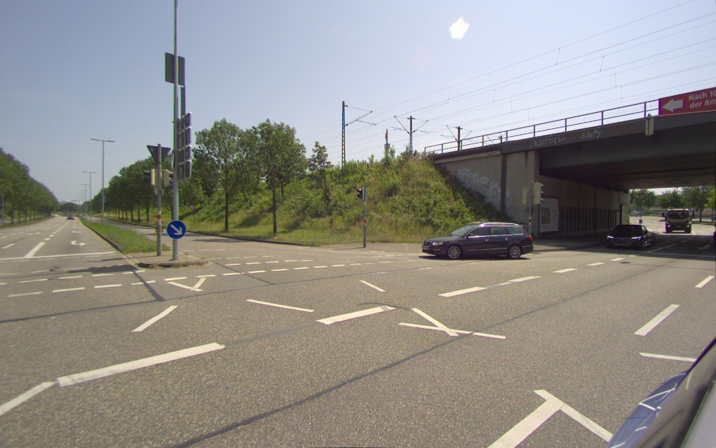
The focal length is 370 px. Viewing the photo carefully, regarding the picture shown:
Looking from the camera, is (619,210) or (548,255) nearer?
(548,255)

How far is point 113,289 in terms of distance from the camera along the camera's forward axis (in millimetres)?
7655

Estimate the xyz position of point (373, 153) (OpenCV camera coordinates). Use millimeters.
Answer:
(2229, -6870, 39843)

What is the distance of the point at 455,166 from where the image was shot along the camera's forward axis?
106 feet

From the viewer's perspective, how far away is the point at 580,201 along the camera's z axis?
3269 cm

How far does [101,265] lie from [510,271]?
41.2 feet

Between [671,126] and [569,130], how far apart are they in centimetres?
567

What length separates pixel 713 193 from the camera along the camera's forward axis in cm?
7751

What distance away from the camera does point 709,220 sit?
74.8 m

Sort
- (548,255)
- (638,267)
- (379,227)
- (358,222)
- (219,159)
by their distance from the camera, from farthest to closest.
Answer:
(219,159) → (358,222) → (379,227) → (548,255) → (638,267)

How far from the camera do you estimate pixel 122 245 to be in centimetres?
1620

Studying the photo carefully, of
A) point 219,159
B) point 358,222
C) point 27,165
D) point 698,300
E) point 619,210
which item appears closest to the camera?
point 698,300

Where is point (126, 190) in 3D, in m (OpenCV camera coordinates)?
(-42.55, -5.17, 69.53)

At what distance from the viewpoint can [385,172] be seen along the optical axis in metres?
35.4

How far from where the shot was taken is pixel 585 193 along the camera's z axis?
33.7 meters

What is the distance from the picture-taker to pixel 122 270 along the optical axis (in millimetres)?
10499

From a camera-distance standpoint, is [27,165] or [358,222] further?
[27,165]

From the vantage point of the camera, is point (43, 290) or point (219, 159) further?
point (219, 159)

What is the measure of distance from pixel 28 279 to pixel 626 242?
87.4 feet

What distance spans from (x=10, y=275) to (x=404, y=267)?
424 inches

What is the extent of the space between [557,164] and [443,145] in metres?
9.59

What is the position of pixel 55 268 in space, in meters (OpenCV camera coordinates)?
(-8.83, 1.38, 10.98)

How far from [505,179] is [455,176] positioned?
15.9 feet
